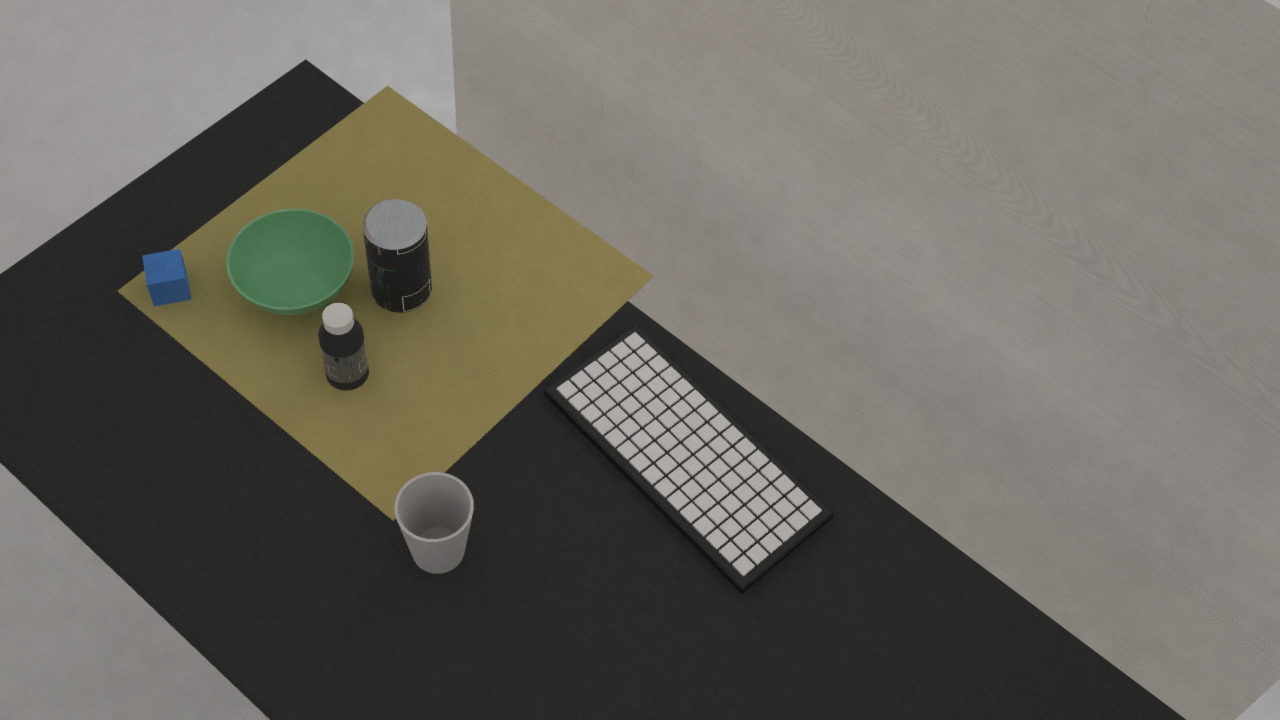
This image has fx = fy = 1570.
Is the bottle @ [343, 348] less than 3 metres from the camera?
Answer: Yep.
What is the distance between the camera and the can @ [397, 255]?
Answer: 1.61 metres.
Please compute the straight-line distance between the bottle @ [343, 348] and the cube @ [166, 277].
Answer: 0.23 metres.
